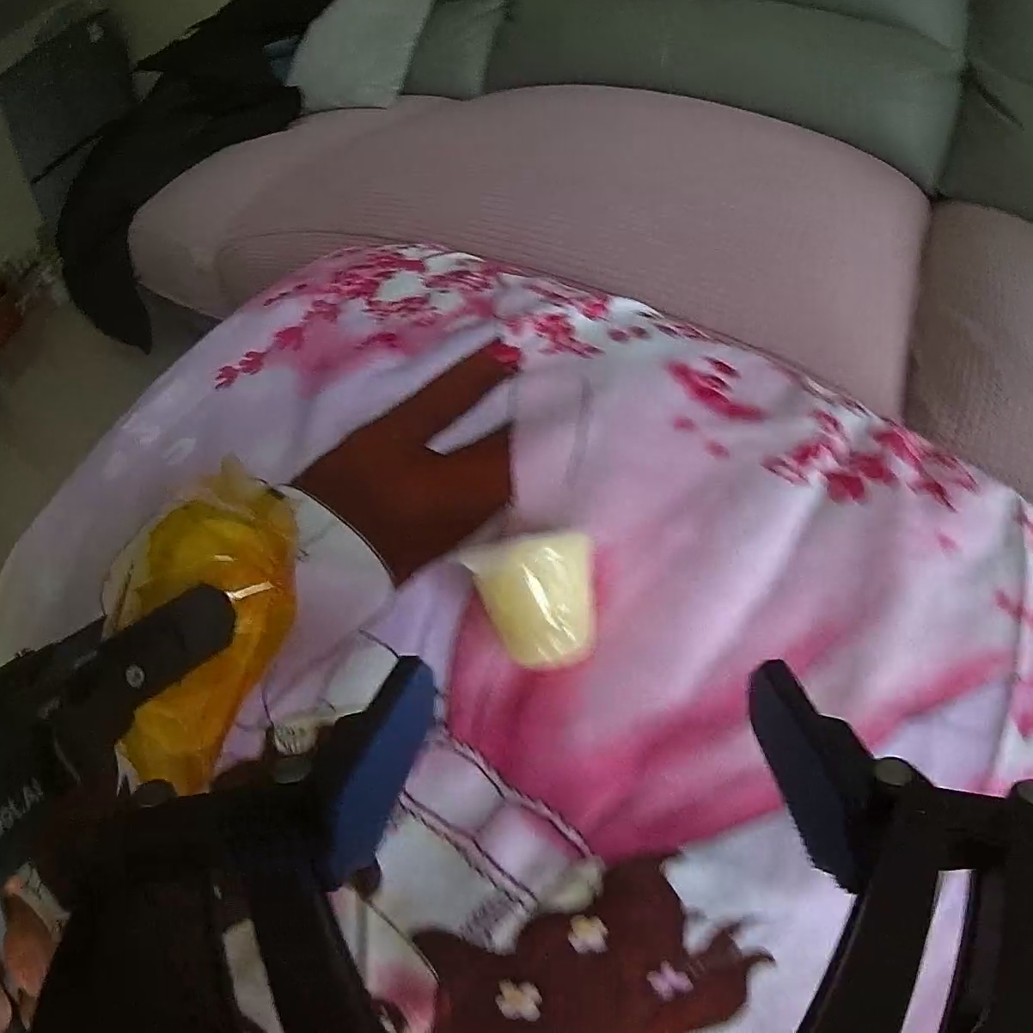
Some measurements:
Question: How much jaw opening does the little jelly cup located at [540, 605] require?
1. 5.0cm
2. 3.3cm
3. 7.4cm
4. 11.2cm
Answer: 2

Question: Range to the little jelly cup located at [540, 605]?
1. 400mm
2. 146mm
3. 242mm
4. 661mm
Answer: 2

